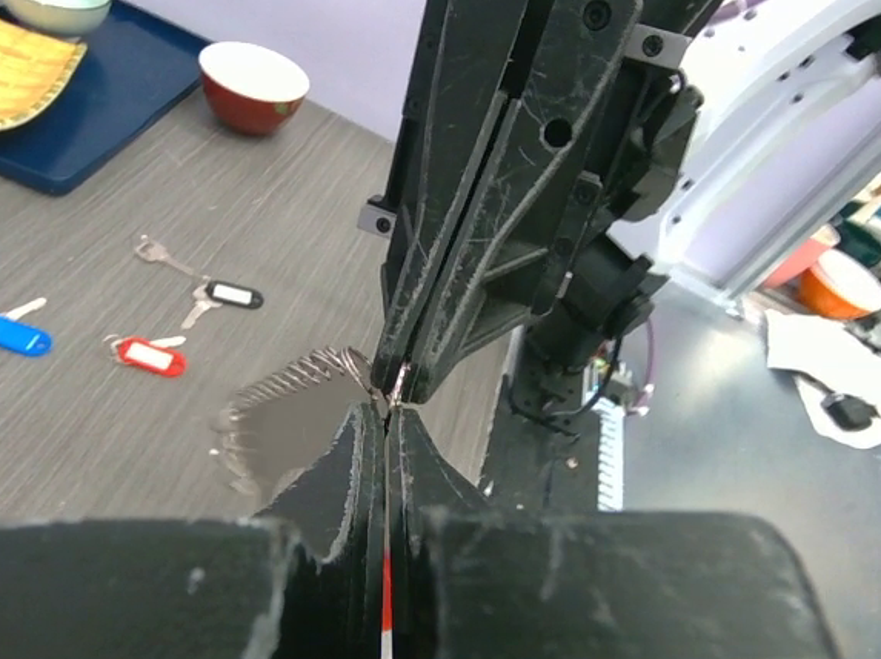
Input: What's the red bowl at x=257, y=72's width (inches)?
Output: 4.2 inches
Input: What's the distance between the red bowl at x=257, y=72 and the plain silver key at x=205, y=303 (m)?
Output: 0.334 meters
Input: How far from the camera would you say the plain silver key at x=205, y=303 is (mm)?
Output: 498 millimeters
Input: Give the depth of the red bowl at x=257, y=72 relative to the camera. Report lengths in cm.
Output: 68.6 centimeters
